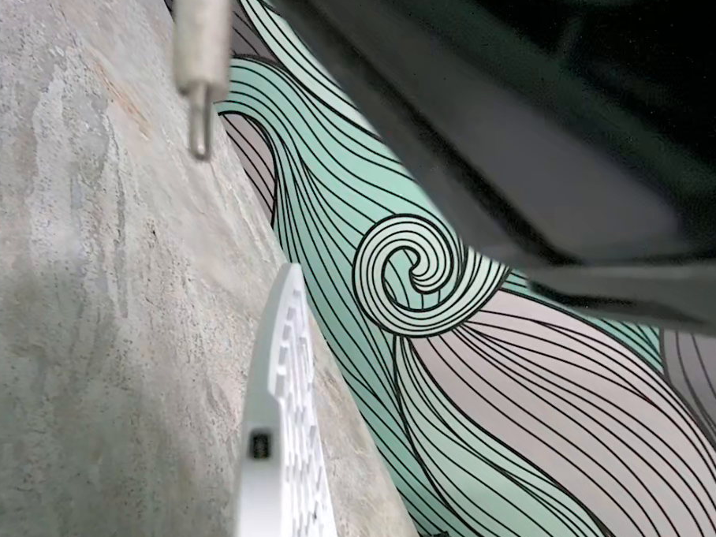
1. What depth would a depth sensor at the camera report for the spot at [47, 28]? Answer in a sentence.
That's 29.3 centimetres.
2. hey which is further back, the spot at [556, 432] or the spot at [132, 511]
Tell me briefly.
The spot at [556, 432].
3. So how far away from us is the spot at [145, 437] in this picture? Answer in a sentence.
I'd estimate 21.3 centimetres.
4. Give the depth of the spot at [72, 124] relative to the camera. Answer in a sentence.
I'd estimate 27.3 centimetres.
